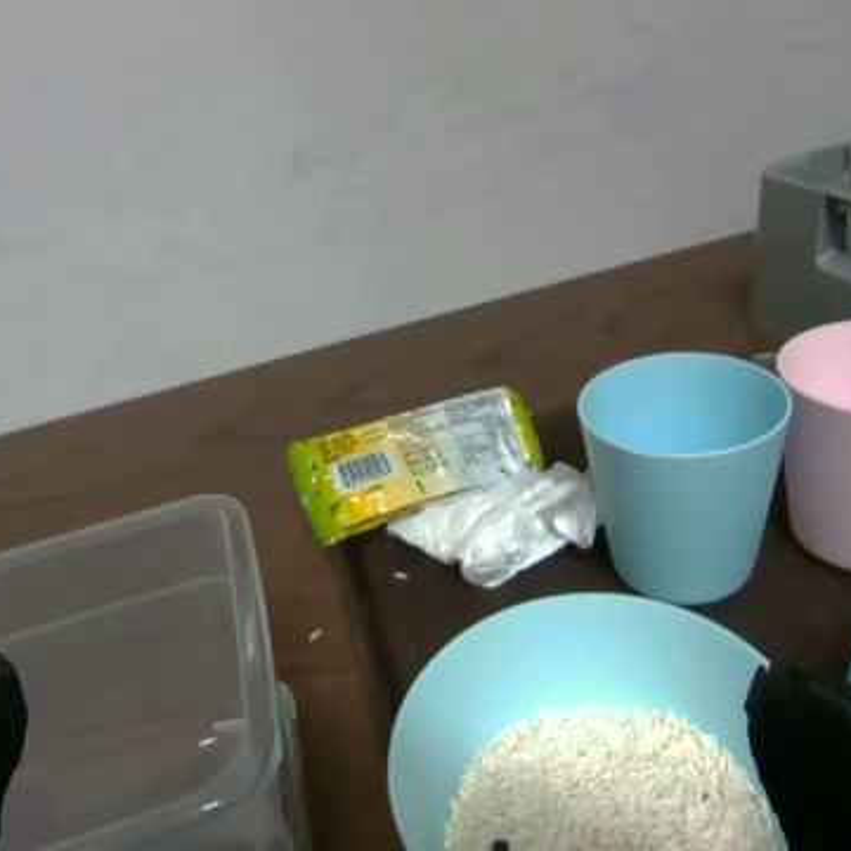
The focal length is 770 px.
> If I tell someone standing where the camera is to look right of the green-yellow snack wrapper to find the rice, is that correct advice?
yes
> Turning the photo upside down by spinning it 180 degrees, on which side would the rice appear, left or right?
left
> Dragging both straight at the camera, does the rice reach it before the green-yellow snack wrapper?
yes
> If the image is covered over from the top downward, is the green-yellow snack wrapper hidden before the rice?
yes
